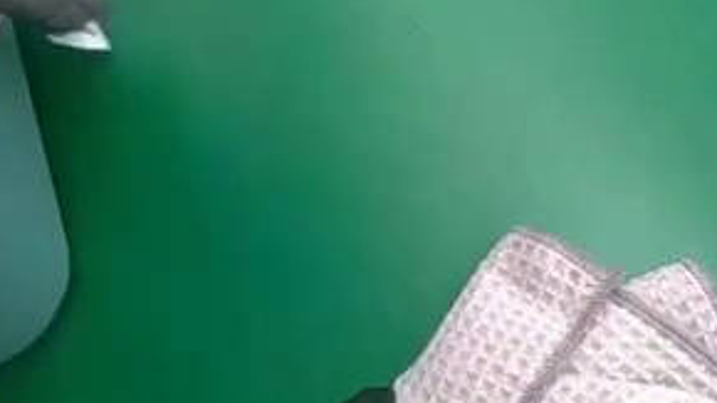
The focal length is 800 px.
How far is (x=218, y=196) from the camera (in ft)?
1.29

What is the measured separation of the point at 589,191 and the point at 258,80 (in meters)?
0.17

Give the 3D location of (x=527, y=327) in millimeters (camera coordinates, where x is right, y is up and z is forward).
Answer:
(66, -49, 304)

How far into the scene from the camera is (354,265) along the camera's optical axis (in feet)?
1.20

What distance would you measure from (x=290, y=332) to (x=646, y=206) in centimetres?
16.6

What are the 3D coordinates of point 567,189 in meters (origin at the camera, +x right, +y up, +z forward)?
(0.093, 0.006, 0.352)

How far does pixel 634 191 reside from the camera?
13.52 inches

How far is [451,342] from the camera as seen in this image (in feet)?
1.03

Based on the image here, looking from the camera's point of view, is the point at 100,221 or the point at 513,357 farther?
the point at 100,221

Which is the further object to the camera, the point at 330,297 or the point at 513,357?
the point at 330,297

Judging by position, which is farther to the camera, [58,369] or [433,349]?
[58,369]

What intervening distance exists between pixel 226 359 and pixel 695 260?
210 mm

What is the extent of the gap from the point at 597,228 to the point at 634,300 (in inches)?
1.97

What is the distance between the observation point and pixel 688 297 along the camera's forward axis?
0.29 meters

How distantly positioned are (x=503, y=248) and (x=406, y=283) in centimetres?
4.9

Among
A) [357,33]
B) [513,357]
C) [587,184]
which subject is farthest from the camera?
[357,33]

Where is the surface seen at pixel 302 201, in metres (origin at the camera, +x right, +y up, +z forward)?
(-0.024, -0.001, 0.383)

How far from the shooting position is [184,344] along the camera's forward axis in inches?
14.67

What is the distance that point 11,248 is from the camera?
1.167 ft

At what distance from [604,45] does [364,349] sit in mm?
179

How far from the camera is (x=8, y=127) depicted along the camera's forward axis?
14.71 inches

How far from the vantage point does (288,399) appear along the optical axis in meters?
0.35

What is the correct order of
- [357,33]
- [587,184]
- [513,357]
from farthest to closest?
1. [357,33]
2. [587,184]
3. [513,357]
